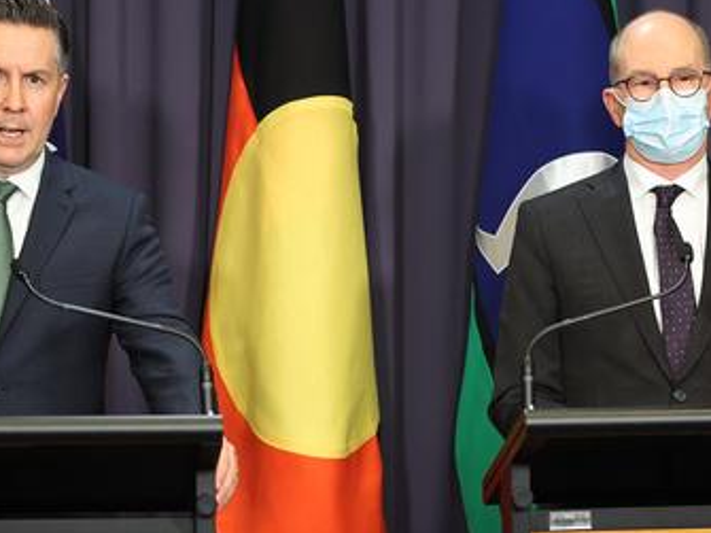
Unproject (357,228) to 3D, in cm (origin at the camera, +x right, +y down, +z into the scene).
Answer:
(1, -9, 971)

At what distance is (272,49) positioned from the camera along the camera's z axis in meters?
9.78

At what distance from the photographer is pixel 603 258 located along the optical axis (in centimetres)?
800

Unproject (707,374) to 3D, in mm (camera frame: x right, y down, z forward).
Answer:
(690, 212, 7794)

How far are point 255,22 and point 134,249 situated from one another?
190 cm

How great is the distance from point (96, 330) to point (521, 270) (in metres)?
0.87

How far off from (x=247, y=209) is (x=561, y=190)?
64.5 inches

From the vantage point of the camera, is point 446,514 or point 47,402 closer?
point 47,402

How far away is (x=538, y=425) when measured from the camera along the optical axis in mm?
6436

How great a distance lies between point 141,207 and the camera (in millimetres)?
8188

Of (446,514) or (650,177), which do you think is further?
(446,514)

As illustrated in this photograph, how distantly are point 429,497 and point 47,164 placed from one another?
250 cm

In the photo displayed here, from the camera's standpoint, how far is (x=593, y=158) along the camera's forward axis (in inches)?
382

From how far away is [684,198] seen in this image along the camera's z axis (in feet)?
27.0

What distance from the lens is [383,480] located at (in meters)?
10.2

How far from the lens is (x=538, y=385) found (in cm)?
783

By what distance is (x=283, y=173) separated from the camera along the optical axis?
31.6 feet

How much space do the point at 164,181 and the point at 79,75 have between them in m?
0.35

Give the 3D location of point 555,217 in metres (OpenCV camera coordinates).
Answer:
(0.41, -0.10, 8.15)

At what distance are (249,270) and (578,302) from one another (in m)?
1.94

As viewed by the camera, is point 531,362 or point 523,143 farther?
point 523,143
